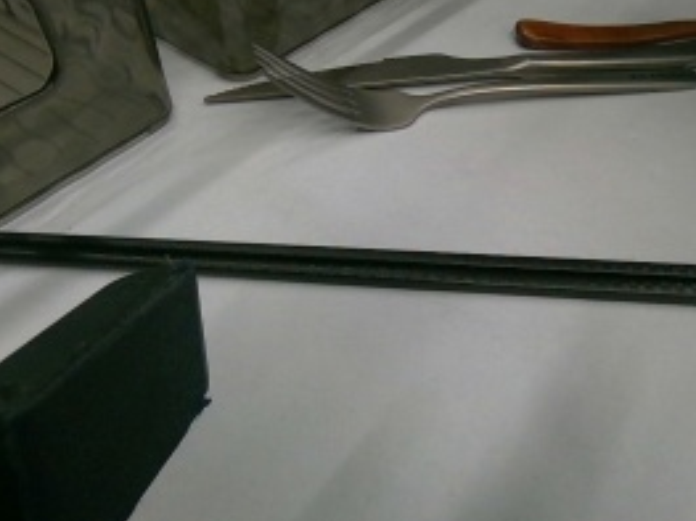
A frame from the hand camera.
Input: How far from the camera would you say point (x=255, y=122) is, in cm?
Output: About 21.1 cm from the camera.
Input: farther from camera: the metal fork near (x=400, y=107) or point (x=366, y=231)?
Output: Farther: the metal fork near (x=400, y=107)
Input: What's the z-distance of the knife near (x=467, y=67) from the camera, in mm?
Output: I'd say 230 mm.
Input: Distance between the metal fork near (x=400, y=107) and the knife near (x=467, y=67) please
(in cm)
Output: Roughly 3.9 cm.
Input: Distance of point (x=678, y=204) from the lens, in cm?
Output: That's 18.9 cm.
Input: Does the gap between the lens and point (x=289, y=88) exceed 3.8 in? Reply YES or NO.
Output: YES
